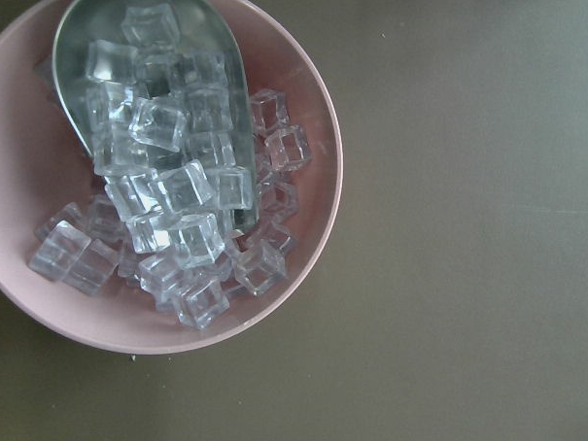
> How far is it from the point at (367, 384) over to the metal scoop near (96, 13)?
around 304 mm
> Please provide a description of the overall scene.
A round pink bowl, partly cut off by the edge of the view, rests on a plain grey-brown surface. It holds many clear, ice-like cubes and a metal scoop that is loaded with more of them. The surface to the right of the bowl is largely empty.
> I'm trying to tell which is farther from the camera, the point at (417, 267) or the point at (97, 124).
the point at (417, 267)
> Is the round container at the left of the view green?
No, it is pink.
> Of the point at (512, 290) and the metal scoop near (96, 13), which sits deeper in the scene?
the point at (512, 290)
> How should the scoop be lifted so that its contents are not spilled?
Keep the scoop level and raise it slowly, as loose cubes are piled upon it.
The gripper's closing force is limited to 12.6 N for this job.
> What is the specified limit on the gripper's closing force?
12.6 N
